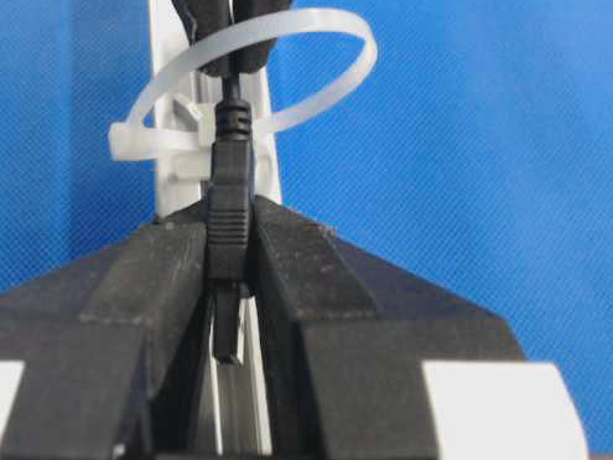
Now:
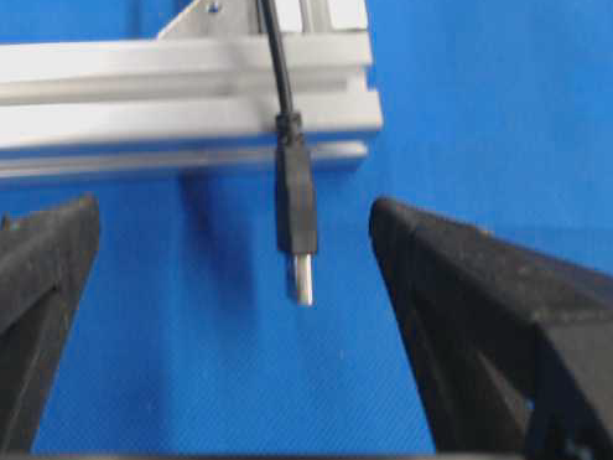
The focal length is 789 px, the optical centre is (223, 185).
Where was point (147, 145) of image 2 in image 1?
out of view
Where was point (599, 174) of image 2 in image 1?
out of view
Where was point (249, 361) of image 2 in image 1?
out of view
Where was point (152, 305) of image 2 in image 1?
out of view
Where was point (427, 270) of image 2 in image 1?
on the gripper
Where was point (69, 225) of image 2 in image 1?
on the gripper
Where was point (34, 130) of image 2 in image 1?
out of view
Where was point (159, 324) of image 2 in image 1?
out of view
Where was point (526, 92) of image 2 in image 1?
out of view
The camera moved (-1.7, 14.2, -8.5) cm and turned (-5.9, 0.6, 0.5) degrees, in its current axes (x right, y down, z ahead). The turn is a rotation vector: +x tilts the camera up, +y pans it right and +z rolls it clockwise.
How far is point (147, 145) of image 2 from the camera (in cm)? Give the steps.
In image 1: out of view, so can't triangulate
Depth by eye ≈ 21.3 cm
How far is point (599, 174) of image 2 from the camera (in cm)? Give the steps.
In image 1: out of view, so can't triangulate
Depth by eye ≈ 24.3 cm
